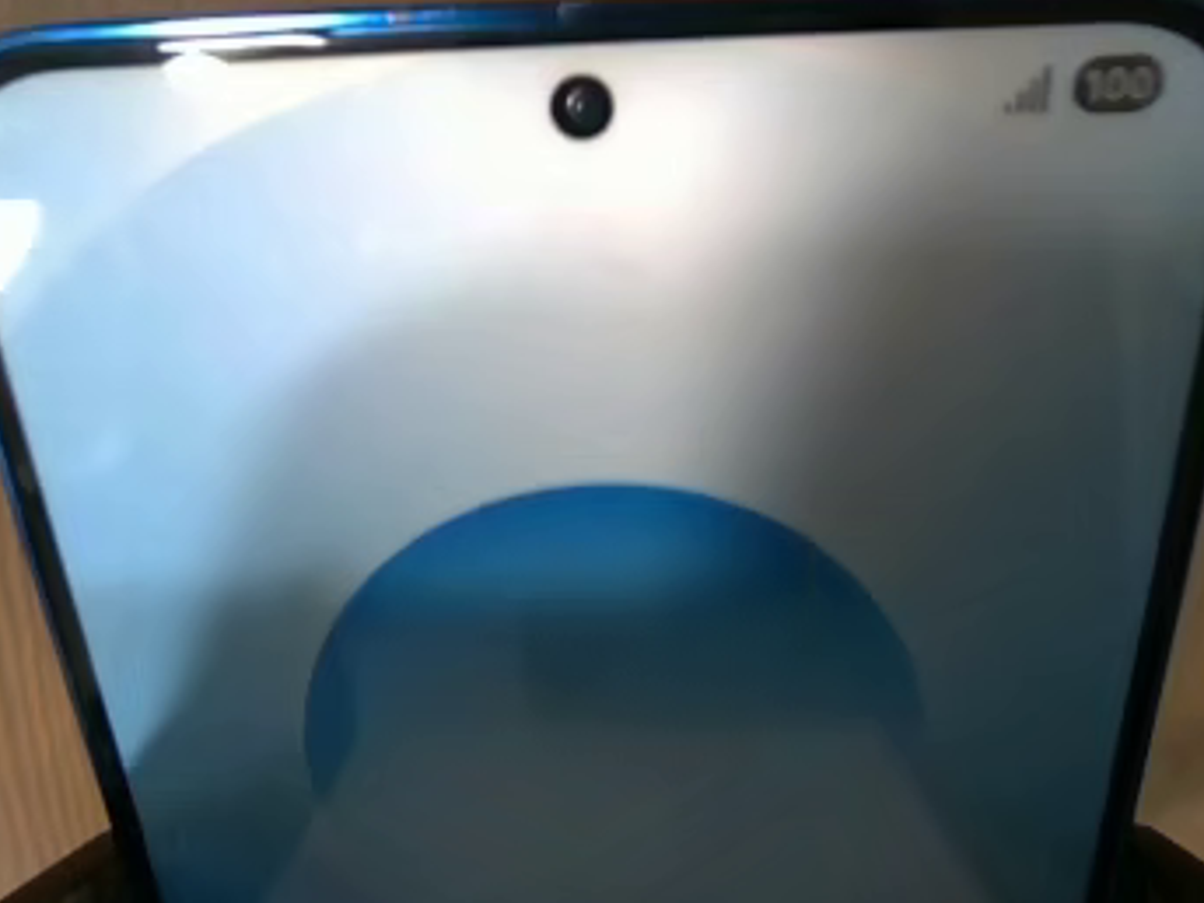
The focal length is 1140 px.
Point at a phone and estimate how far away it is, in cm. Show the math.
Position in the image: (596, 355)
Edge pixels: (40, 584), (1188, 553)
Size in the image = sqrt((1188 - 40)^2 + (584 - 553)^2) = 1148 px
True size ≈ 7.9 cm
Distance = focal length * true size / size in the image = 1140 * 7.9 / 1148 = 7.8 cm
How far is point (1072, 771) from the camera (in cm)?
8.2
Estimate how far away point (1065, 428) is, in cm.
7.3
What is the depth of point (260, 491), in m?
0.08
